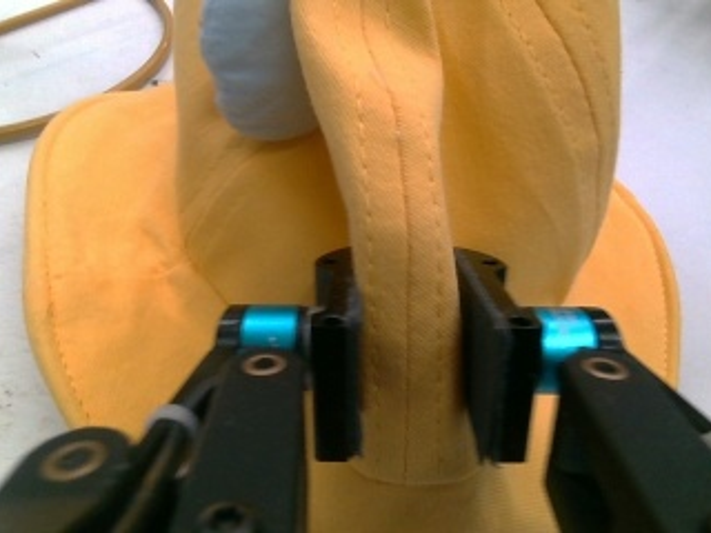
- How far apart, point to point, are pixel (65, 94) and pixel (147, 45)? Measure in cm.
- ~4.9 centimeters
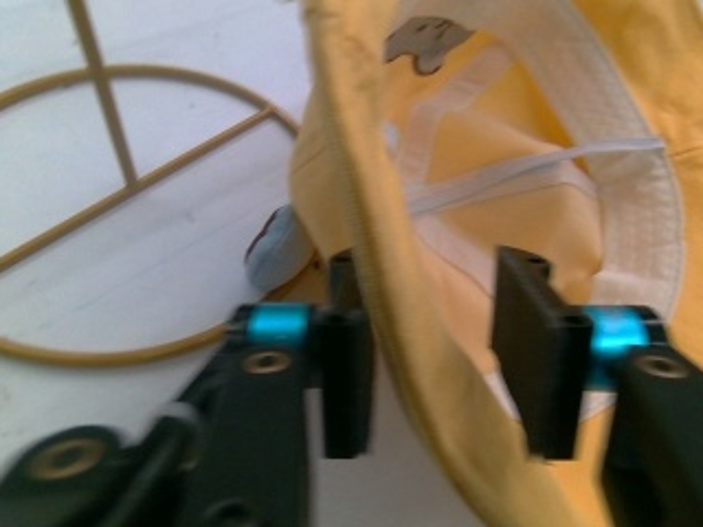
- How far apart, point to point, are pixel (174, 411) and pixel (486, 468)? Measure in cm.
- ~5.5 centimeters
